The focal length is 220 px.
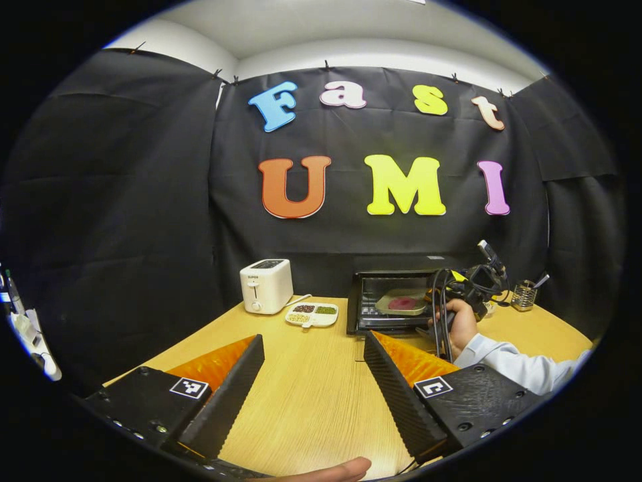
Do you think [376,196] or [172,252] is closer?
[172,252]

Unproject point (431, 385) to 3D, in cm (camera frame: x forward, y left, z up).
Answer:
(6.1, -4.8, -6.9)

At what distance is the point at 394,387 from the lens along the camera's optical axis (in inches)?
3.06

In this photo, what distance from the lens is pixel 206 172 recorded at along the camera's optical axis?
2.481ft

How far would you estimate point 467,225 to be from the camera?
0.740 m

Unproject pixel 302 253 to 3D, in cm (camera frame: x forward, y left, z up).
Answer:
(84.5, 7.3, -5.6)

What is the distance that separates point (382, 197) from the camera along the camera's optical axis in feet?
2.655

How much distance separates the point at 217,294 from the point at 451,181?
45.86 inches

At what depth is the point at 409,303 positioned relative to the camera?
51.3 cm

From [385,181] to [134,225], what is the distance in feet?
3.116

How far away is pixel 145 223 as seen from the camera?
54.4cm

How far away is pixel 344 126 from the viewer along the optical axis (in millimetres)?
803

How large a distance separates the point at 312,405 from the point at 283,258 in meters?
0.663

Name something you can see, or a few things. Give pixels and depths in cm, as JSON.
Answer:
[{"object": "desk", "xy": [305, 402], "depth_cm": 25.3}]

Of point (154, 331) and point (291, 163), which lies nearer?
point (154, 331)

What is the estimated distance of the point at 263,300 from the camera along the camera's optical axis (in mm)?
597

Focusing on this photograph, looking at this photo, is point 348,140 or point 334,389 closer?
point 334,389

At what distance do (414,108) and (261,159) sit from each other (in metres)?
0.762
